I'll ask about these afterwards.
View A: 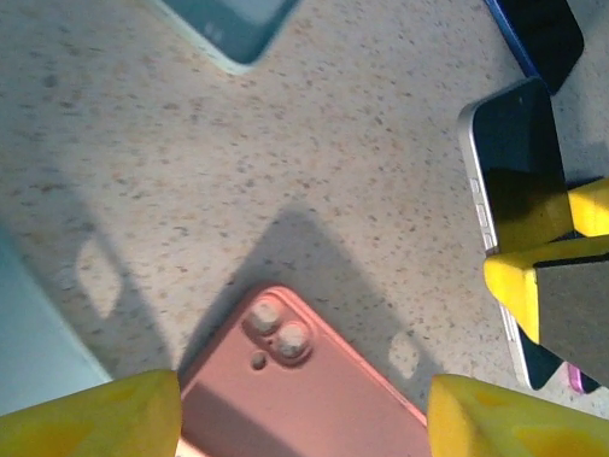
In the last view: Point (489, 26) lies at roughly 30.3 cm from the camera.
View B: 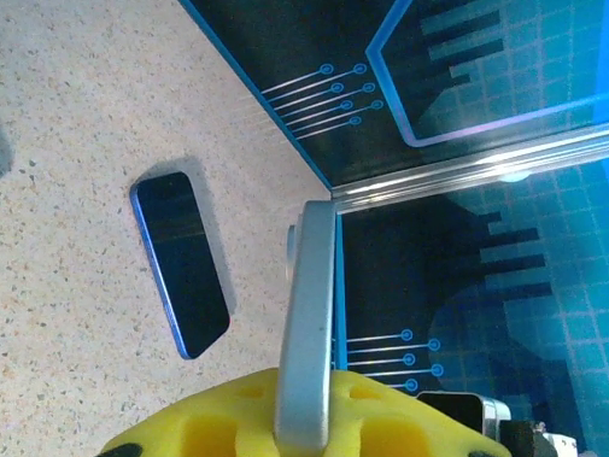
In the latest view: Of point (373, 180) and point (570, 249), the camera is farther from point (373, 180).
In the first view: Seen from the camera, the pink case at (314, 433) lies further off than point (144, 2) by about 2.8 cm.
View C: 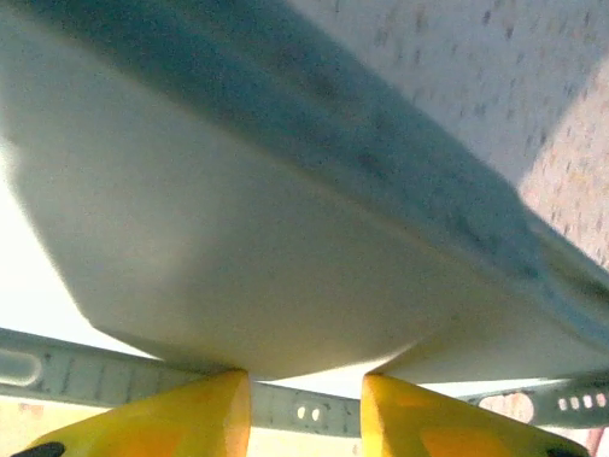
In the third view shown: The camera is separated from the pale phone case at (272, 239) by 7.6 cm.
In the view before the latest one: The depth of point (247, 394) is 7.9 cm.
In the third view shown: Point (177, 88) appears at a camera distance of 6.4 cm.
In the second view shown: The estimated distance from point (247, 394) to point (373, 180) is 76.8 cm.
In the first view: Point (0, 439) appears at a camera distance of 6.4 cm.
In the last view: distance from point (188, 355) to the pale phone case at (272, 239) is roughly 3.1 cm
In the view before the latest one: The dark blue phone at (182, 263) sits 38.0 cm from the camera.
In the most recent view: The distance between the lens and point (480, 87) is 10.9 cm.
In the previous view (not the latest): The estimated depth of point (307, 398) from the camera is 6.6 cm.
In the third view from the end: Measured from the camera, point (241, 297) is 20.1 cm away.
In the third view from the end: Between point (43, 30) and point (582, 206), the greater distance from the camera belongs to point (582, 206).
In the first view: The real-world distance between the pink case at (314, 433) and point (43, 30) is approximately 19.8 cm.
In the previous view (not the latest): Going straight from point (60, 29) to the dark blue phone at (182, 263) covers 19.0 cm.
